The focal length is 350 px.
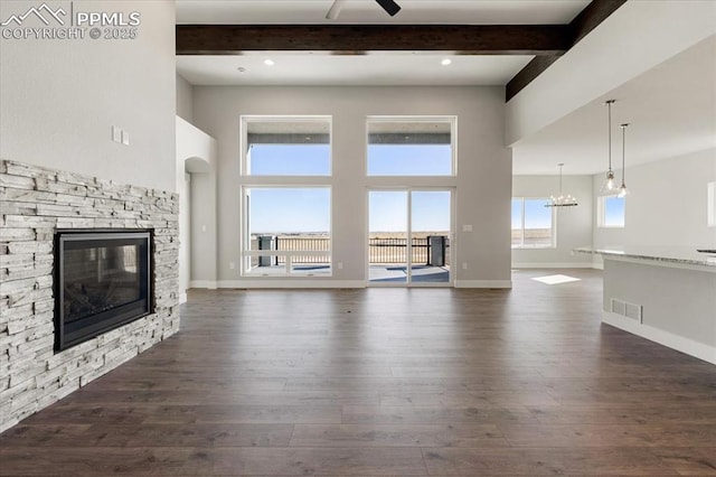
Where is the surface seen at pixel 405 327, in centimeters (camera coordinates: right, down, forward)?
(54, 101, 403)

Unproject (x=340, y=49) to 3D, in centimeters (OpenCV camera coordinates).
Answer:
(-24, -264, 494)

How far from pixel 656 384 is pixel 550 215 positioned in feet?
29.2

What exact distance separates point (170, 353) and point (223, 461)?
1822mm

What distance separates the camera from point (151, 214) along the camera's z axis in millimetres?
3508

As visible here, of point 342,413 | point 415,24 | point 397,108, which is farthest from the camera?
point 397,108

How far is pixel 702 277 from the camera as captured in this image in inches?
122

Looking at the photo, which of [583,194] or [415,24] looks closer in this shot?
[415,24]

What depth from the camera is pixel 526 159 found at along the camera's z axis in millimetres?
8141

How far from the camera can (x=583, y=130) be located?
5.69 metres

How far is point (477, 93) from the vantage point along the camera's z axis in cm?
679

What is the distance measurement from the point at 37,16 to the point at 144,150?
127cm

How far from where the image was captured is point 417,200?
23.0 ft

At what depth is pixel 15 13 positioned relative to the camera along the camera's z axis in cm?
212

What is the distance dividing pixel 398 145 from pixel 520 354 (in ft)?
15.9

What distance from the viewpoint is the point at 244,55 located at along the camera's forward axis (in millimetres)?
5207

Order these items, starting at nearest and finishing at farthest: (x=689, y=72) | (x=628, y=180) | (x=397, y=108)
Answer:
(x=689, y=72), (x=397, y=108), (x=628, y=180)

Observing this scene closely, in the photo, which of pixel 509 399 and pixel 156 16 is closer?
pixel 509 399

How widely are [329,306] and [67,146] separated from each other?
11.6ft

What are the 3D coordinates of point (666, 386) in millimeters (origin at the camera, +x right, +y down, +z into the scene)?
(2187, 1052, 2508)

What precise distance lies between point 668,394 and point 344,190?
5.38m

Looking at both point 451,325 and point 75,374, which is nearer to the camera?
point 75,374

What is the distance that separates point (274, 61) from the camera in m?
5.70
